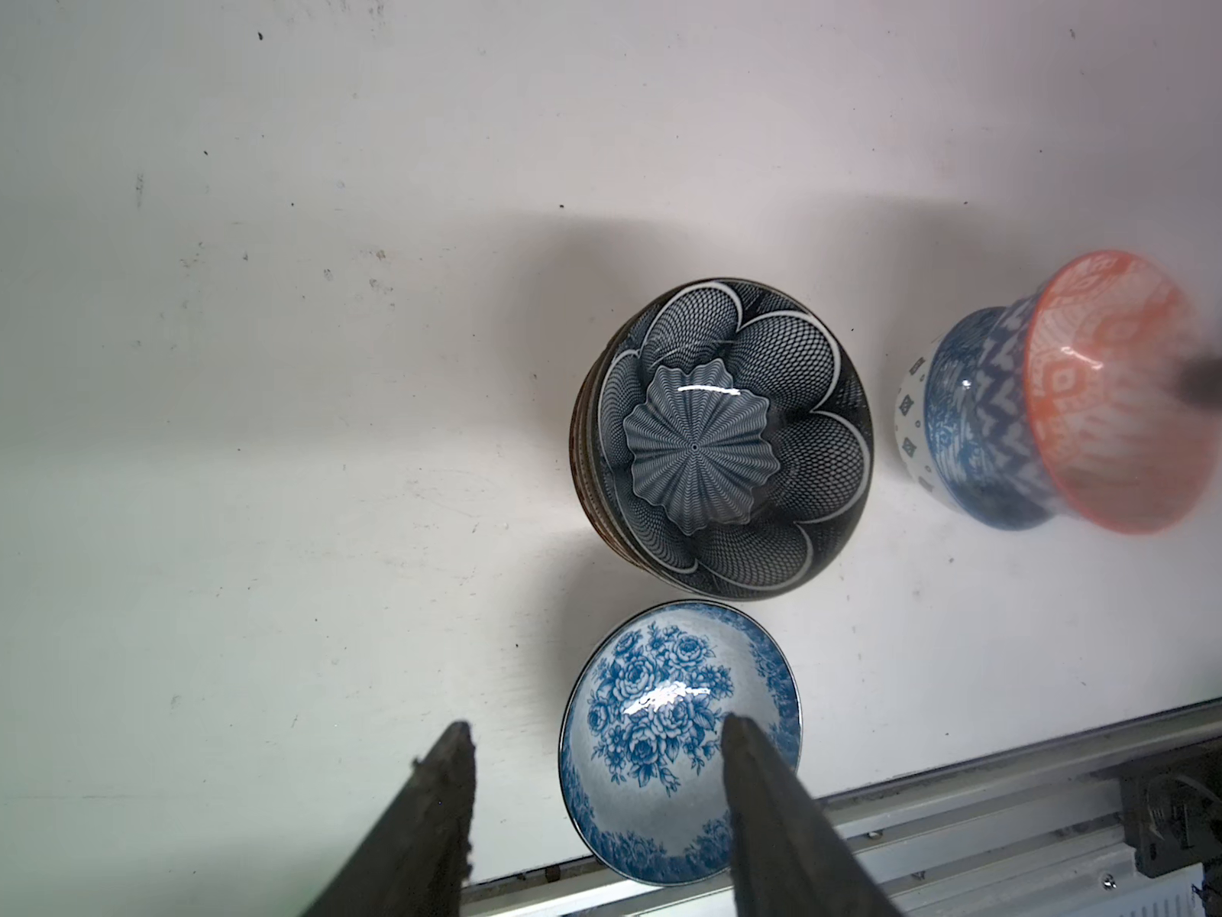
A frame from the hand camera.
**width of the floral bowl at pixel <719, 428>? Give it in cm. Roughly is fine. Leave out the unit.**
12

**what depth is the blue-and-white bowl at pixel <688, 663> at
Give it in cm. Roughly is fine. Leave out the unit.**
28

